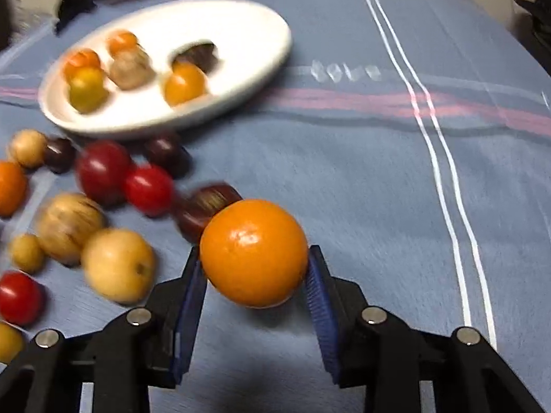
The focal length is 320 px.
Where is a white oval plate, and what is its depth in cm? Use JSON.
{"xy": [251, 36], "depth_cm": 32.0}
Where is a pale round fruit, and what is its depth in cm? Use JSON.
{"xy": [71, 218], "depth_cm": 16.0}
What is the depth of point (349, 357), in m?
0.07
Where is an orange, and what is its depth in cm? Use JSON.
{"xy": [255, 249], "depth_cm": 10.4}
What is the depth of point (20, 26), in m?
1.17
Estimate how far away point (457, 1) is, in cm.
40.2
